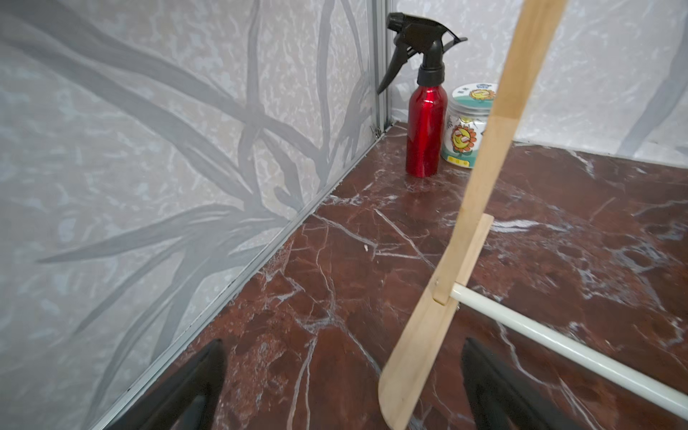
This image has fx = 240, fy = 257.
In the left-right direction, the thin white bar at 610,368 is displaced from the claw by 0.182 meters right.
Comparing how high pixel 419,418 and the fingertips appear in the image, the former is lower.
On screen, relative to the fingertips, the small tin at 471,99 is higher.
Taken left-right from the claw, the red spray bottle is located 0.082 meters right.
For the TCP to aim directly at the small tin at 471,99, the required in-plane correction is 0.171 meters right and 0.071 meters up.
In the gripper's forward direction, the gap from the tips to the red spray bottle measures 0.247 meters.
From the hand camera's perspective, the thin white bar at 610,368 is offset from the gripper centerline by 0.073 meters down.
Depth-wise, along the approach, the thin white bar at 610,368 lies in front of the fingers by 0.039 meters.
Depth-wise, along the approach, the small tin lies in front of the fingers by 0.285 meters.
